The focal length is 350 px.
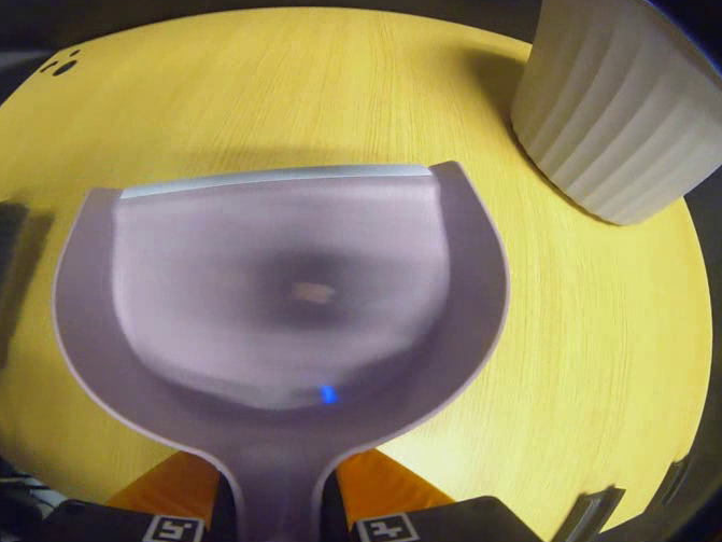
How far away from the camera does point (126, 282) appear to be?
0.153 m

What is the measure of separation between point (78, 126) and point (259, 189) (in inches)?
11.94

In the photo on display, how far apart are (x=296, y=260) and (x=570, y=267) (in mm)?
213

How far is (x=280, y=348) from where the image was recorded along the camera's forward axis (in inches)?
6.39

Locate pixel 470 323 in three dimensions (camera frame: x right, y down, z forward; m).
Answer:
(0.051, 0.026, 0.151)

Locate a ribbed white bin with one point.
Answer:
(619,112)

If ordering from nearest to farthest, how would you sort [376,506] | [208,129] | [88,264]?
[376,506] → [88,264] → [208,129]

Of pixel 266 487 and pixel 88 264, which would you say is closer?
pixel 266 487

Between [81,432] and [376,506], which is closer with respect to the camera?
[376,506]

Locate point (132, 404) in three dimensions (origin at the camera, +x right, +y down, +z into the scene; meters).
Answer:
(-0.089, 0.063, 0.107)

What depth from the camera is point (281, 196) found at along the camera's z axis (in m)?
0.171

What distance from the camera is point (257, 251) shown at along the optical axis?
173mm

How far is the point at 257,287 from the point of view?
0.561ft

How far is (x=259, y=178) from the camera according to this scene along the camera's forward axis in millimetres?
166

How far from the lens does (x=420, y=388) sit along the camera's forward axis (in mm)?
138

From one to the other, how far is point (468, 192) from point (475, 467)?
184 mm

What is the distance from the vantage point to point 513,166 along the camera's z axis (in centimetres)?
27.1

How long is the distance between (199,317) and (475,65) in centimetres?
42.7
